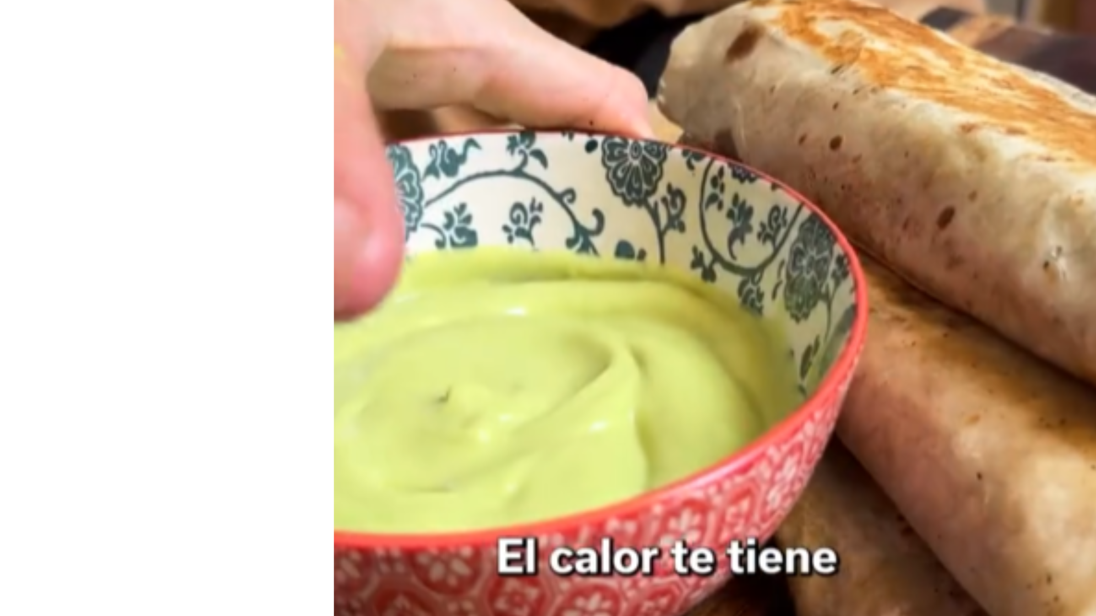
Operator: camera to the toasted tortilla seen at 994,476 distance pls
Robot: 0.318 m
Operator: camera to the spot at pixel 1079,564 distance pls
Robot: 0.298 m
Operator: camera to the green avocado dip distance pls
Robot: 0.332 m
Operator: camera to the spot at pixel 448,281 distance pls
Robot: 0.385 m
